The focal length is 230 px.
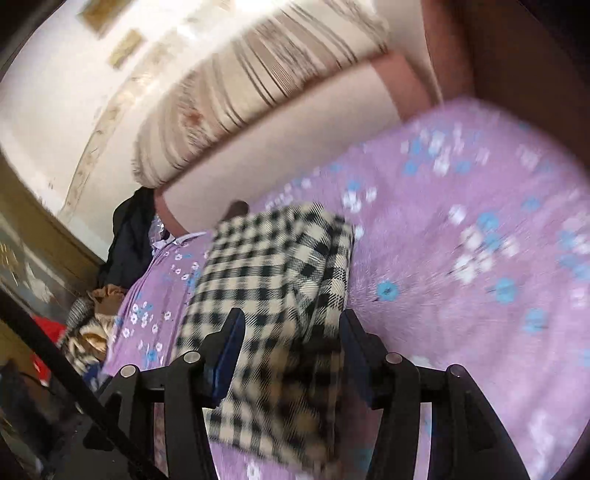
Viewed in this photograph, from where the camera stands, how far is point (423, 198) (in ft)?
0.80

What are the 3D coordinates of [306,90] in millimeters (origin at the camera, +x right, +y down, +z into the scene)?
(33, -340, 379)

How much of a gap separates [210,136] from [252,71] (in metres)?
0.18

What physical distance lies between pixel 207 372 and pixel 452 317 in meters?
0.19

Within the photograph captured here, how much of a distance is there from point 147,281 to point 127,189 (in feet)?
1.79

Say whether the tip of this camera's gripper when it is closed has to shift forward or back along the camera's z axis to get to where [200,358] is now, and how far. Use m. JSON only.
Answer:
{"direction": "back", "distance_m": 0.056}

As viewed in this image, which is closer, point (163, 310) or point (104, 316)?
point (163, 310)

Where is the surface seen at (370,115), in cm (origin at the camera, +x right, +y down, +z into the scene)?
(16.6, -29.2, 38.9)

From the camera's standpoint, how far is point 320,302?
0.18m

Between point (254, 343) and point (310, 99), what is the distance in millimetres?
450

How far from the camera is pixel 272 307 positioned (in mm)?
210

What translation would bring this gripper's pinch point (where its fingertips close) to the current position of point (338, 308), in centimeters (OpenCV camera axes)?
(3.8, 0.8, 5.1)

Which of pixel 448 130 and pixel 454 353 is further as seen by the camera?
pixel 448 130

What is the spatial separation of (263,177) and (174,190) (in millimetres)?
258

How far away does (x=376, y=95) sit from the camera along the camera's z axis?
0.36m

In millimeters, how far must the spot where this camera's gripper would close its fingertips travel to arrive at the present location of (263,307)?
92

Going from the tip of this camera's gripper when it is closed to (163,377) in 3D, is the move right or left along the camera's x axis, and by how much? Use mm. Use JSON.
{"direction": "left", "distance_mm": 47}

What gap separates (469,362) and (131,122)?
3.484 feet

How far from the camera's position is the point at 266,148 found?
45.7 centimetres

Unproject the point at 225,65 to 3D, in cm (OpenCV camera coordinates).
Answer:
(-16.0, -46.4, 39.4)

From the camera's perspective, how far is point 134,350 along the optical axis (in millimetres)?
415

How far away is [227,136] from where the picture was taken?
0.45 m

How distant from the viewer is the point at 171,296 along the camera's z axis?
0.46 m

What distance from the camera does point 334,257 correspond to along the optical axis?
0.21 m

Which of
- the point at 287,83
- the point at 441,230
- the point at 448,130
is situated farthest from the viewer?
the point at 287,83

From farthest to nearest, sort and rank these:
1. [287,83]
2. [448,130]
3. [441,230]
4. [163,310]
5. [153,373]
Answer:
1. [163,310]
2. [287,83]
3. [448,130]
4. [441,230]
5. [153,373]

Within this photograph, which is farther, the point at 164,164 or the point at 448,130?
the point at 164,164
